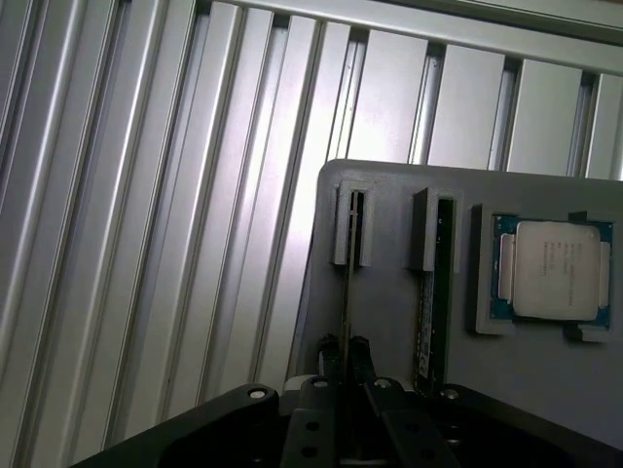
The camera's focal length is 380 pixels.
Looking at the picture, what's the actual width of the square silver processor chip, in cm? 3.8
Camera distance of the square silver processor chip, in cm? 16.9
